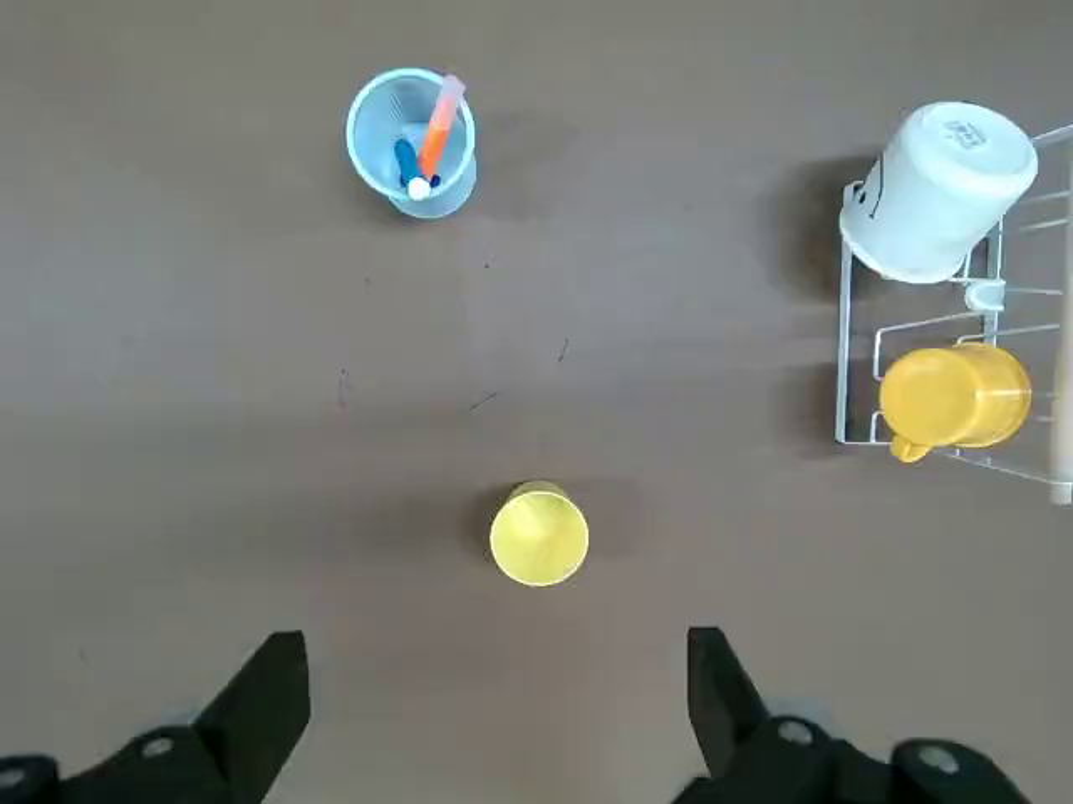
Hey, how wide's the small tapered yellow plastic tumbler (centimeters)?
Answer: 7.9 cm
